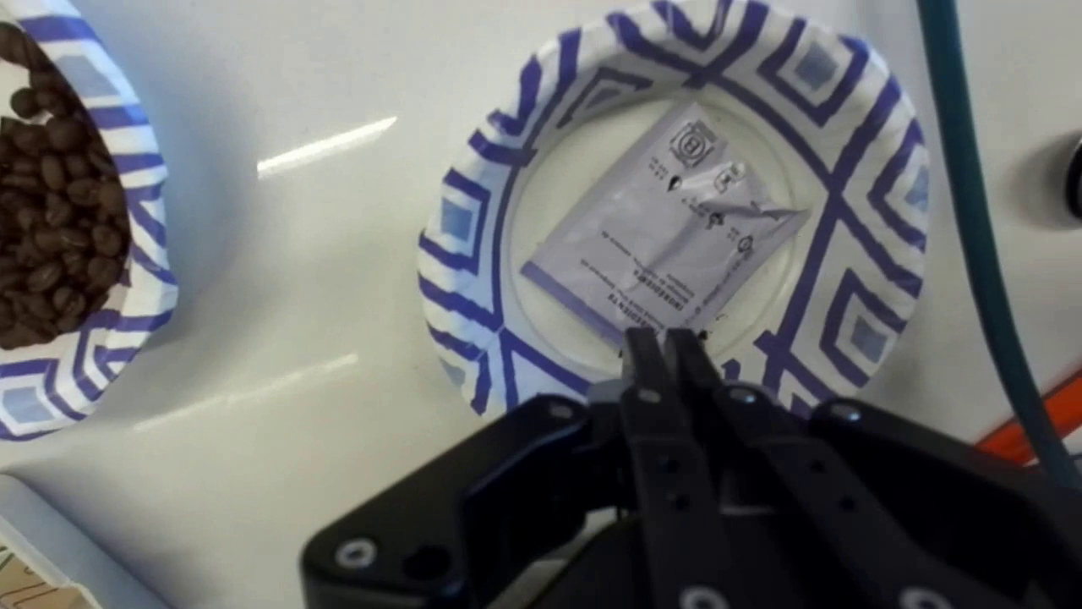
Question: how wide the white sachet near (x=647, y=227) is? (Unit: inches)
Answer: It's about 3 in across.

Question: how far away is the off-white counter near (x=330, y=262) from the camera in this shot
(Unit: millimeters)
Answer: Somewhere near 207 mm.

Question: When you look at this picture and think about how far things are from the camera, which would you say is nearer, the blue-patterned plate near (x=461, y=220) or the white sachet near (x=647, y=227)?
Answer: Pretty sure it's the blue-patterned plate.

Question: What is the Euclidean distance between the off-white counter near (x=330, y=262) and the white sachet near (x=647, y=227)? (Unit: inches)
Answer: About 4 in.

